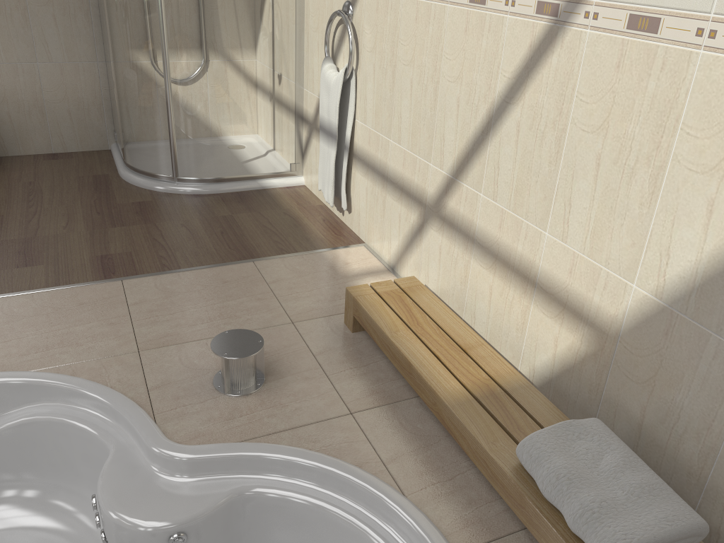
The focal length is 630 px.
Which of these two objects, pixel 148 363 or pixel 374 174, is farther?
pixel 374 174

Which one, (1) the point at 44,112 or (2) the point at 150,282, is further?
(1) the point at 44,112

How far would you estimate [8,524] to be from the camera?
1.81m

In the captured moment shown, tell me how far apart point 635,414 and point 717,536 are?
11.4 inches

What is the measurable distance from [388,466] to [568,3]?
1192 millimetres

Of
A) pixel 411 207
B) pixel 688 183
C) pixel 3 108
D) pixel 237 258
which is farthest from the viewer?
pixel 3 108

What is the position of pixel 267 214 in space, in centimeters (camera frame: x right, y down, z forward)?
(-45, -27, 297)

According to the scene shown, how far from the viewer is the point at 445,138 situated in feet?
6.67

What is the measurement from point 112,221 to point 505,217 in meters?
1.83

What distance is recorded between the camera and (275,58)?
9.97 feet

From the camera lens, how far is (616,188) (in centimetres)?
141

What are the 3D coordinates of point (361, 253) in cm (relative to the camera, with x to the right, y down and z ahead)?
(0, -8, 265)

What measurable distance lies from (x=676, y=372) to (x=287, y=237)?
177 cm

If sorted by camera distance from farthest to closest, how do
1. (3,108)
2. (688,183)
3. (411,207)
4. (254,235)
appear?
(3,108) > (254,235) > (411,207) > (688,183)

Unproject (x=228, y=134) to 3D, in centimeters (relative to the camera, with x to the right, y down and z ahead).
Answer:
(-66, -68, 311)

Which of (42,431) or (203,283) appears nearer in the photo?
(42,431)

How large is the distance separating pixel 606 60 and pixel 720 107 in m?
0.30

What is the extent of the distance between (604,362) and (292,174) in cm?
218

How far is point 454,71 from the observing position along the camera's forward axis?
1927 millimetres

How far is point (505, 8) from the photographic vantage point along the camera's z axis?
167 centimetres

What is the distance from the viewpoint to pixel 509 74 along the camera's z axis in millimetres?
1694

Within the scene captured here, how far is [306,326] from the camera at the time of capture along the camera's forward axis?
2117 mm

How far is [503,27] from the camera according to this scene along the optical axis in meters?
1.69
